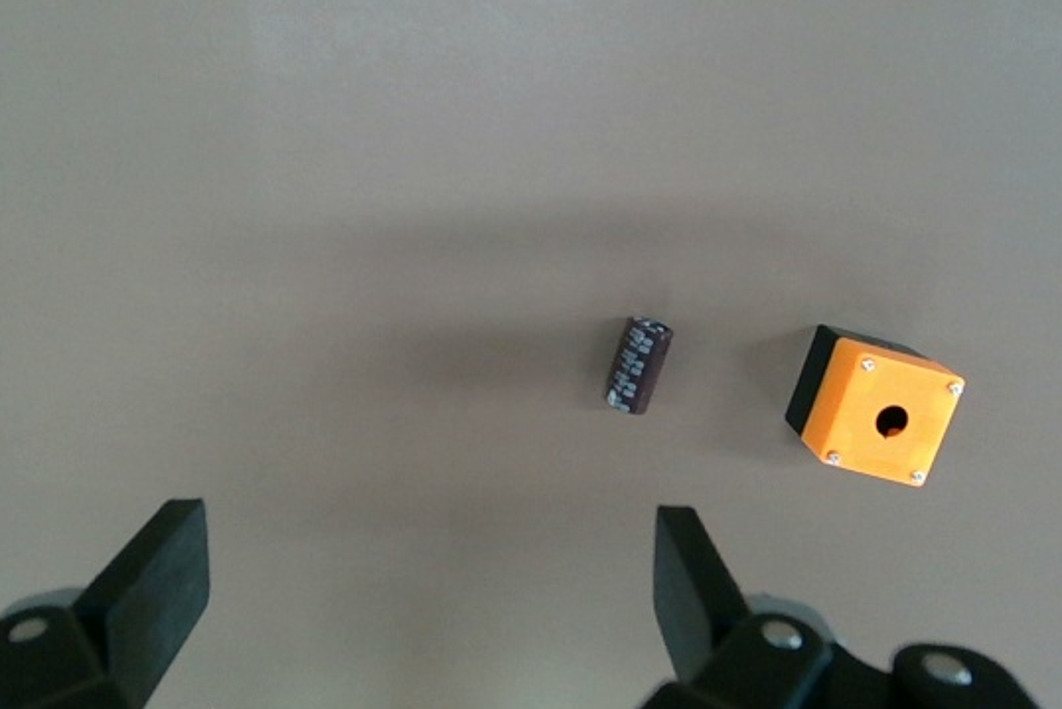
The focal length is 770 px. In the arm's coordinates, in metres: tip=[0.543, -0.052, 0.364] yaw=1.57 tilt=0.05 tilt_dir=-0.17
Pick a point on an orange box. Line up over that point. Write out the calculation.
Orange box: at (871, 409)
Going straight down, the gripper lands at: (472, 244)
Offset right in the picture ≈ 0.253 m
Offset up in the picture ≈ -0.100 m
Picture right, in the arm's axes = (cos(yaw), sin(yaw)) = (cos(1.57), sin(1.57)) = (0.001, 1.000)
Picture up, in the arm's axes = (-sin(yaw), cos(yaw)) = (-1.000, 0.001)
Move = offset right × picture right + offset up × picture up = 0.253 × (0.001, 1.000) + (-0.100) × (-1.000, 0.001) = (0.100, 0.253) m
New position = tip + move = (0.543, -0.052) + (0.100, 0.253) = (0.643, 0.201) m
Distance to move = √(0.100² + 0.253²) = 0.272 m
Lined up before moving (within 0.02 m)? 0.272 ≥ 0.02, so no
